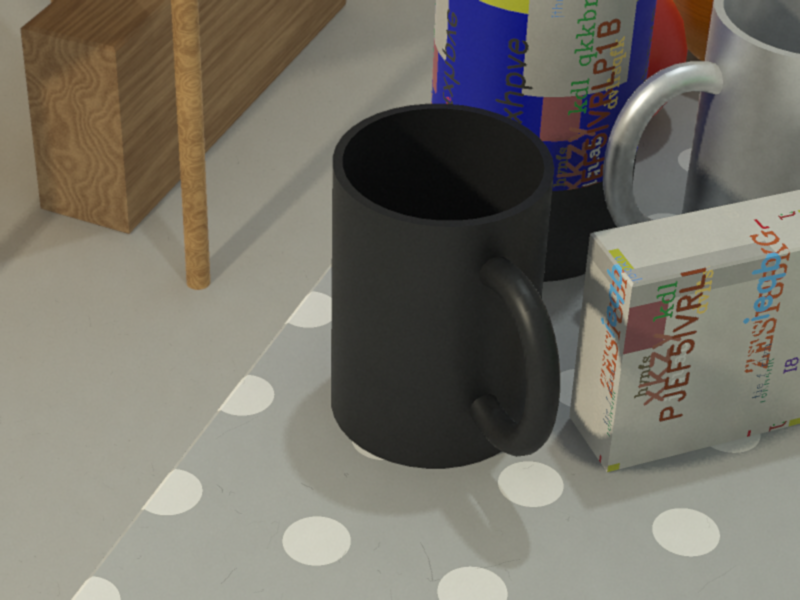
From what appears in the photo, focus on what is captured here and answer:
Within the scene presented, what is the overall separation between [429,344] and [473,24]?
0.121m

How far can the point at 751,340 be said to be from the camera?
569mm

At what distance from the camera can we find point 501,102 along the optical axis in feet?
2.026

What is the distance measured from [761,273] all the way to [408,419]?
4.62 inches

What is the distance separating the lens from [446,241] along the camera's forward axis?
0.526 metres

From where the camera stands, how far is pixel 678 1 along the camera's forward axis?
75.5cm

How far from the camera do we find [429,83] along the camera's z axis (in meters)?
2.482

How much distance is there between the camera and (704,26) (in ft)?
2.455

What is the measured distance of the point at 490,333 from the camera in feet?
1.812

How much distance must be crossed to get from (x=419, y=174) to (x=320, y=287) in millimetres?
83

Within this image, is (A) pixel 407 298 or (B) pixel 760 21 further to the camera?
(B) pixel 760 21

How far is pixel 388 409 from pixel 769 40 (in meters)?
0.198

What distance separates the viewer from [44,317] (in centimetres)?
205.8

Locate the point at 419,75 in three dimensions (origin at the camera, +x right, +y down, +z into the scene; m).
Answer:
(0.027, -0.308, 2.498)

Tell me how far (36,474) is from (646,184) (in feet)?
4.118

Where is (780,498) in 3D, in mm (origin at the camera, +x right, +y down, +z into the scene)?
(120, 63, 575)

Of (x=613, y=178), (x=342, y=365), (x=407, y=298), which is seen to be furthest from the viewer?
(x=613, y=178)

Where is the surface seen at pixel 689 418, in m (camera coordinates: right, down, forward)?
(0.092, 0.038, 0.581)

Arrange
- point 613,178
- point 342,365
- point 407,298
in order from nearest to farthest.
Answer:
point 407,298 → point 342,365 → point 613,178

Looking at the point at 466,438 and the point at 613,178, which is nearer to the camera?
the point at 466,438

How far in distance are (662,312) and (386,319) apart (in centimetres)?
8.3

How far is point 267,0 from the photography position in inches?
93.62
